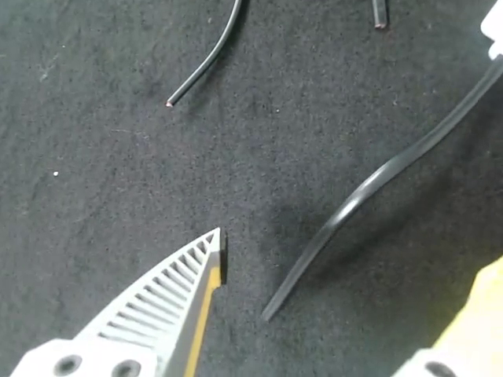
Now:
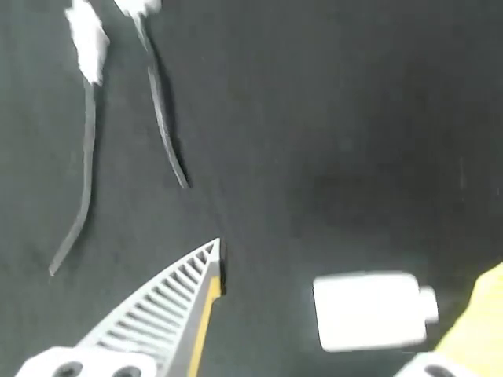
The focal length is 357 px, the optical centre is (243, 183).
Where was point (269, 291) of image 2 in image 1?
[458, 249]
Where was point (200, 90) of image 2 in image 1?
out of view
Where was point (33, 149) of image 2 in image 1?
out of view
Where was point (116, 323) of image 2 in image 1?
on the gripper
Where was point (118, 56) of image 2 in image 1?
out of view
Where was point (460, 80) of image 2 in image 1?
out of view
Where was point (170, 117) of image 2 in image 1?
out of view
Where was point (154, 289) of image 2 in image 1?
on the gripper
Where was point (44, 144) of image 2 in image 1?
out of view
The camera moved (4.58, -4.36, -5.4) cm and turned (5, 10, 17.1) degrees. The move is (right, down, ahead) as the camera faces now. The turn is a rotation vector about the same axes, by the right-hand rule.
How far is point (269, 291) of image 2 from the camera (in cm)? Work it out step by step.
In image 1: (458, 249)
Lens distortion: small
Corrected for the turn = (458, 249) rotated by (-5, -10, -17.1) degrees = (396, 221)
Shift in x = 396 − 269 = 127 px
Pixels from centre = 396 − 243 = 153 px
Depth = (focal length × move right − pixels from centre × move ahead) ÷ shift = (357 × 4.58 − 153 × (-5.4)) ÷ 127 = (1635.06 − (-826.2)) ÷ 127 = 2461.26 ÷ 127 = 19.4 cm
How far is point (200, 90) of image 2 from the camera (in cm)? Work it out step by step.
In image 1: out of view, so can't triangulate
Estimated depth ≈ 21.2 cm
